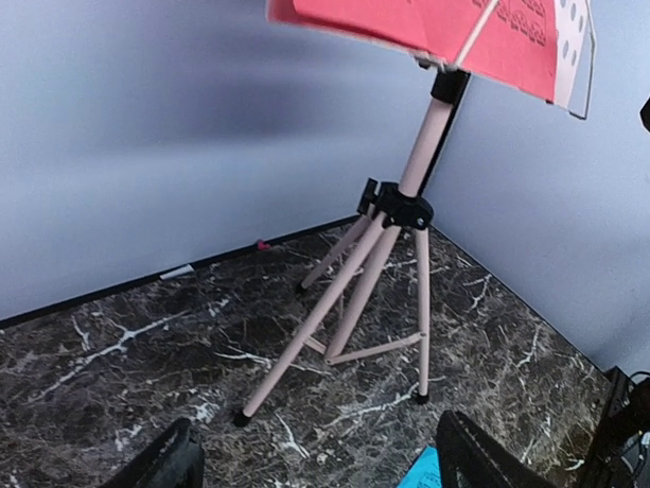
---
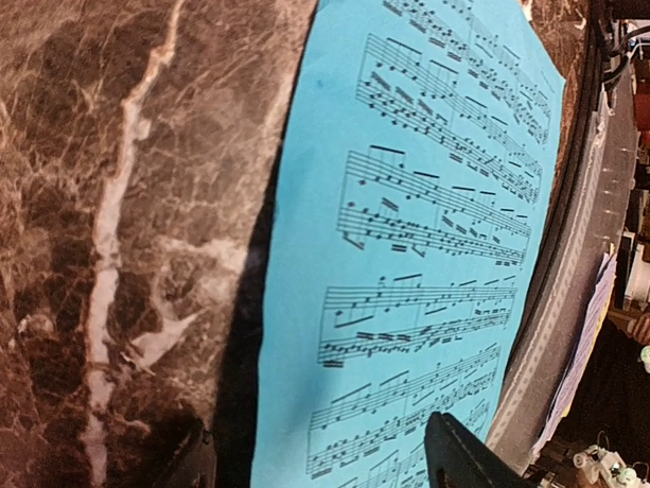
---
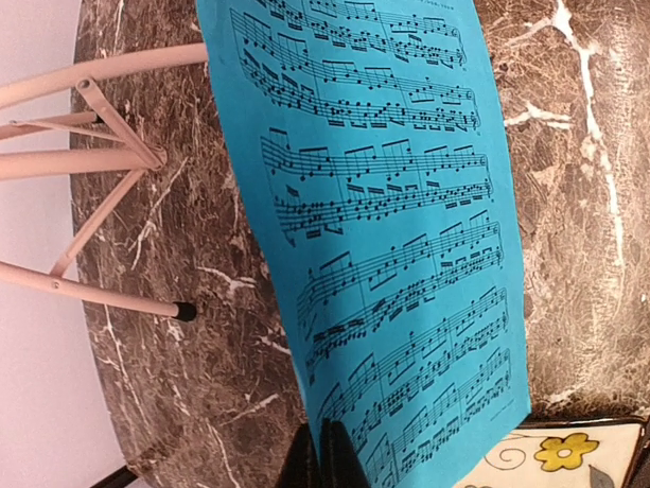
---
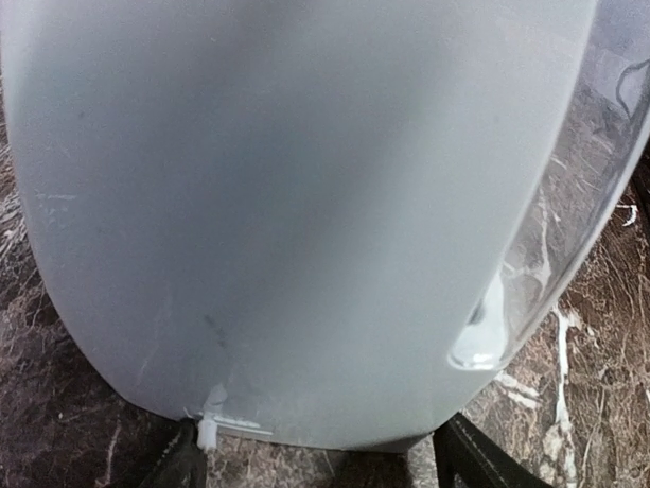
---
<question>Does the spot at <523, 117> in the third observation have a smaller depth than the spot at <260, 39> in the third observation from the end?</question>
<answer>no</answer>
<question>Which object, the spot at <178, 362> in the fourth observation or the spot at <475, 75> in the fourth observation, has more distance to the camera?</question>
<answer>the spot at <178, 362> in the fourth observation</answer>
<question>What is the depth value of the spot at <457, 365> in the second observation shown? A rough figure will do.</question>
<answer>17 centimetres</answer>
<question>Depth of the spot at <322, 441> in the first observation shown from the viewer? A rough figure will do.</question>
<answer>42 centimetres</answer>
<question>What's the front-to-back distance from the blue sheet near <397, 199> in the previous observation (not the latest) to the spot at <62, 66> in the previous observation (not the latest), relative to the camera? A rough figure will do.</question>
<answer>26 centimetres</answer>
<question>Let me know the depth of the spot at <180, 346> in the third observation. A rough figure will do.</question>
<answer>38 centimetres</answer>
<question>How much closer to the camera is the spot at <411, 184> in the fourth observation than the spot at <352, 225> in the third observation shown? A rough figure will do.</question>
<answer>8 centimetres</answer>
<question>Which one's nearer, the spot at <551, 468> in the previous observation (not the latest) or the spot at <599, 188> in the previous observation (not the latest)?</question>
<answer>the spot at <599, 188> in the previous observation (not the latest)</answer>
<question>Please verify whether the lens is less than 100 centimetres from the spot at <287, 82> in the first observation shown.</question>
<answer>yes</answer>
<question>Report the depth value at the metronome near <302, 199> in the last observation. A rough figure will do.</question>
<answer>5 centimetres</answer>
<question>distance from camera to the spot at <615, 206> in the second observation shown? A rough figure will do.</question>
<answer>44 centimetres</answer>
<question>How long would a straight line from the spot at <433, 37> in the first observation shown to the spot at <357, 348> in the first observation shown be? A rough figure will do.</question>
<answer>50 centimetres</answer>
